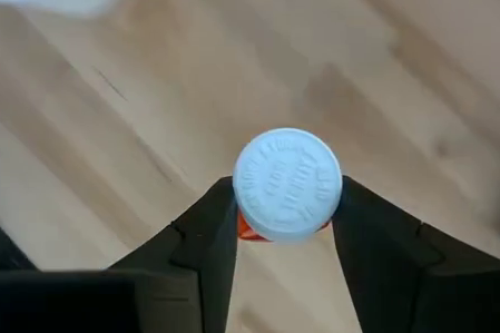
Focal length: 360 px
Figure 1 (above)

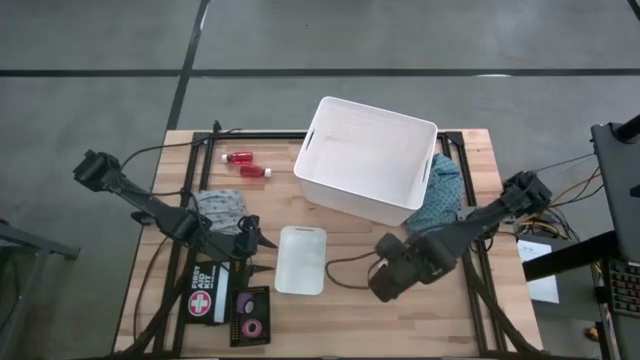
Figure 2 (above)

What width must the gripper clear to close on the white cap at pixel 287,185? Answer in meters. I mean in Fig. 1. 0.029 metres
